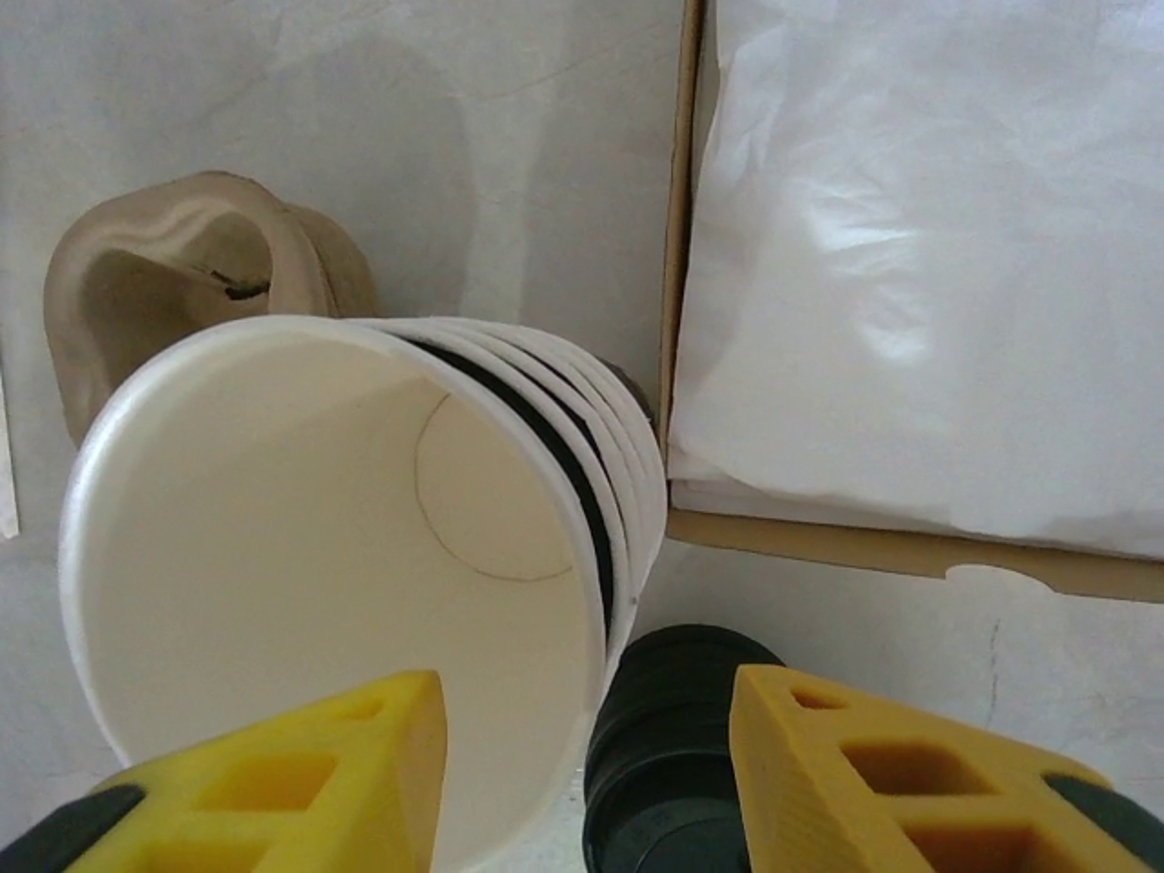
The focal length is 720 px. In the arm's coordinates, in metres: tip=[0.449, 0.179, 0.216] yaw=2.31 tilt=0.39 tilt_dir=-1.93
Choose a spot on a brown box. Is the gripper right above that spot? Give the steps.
Brown box: pixel (850, 546)
Going straight down, the gripper lands at: (590, 694)
Offset right in the picture ≈ 0.059 m
Offset up in the picture ≈ -0.016 m, after correcting for the viewing angle (in raw pixels, the point is above the landing spot)
Picture right, in the arm's axes = (cos(yaw), sin(yaw)) = (cos(2.31), sin(2.31)) = (-0.674, 0.739)
Picture up, in the arm's axes = (-sin(yaw), cos(yaw)) = (-0.739, -0.674)
Move = offset right × picture right + offset up × picture up = 0.059 × (-0.674, 0.739) + (-0.016) × (-0.739, -0.674) = (-0.028, 0.054) m
Goal = tip + move = (0.449, 0.179) + (-0.028, 0.054) = (0.421, 0.233) m
Length of the move = √((-0.028)² + 0.054²) = 0.061 m
Lined up (within 0.02 m)? 0.061 ≥ 0.02, so no
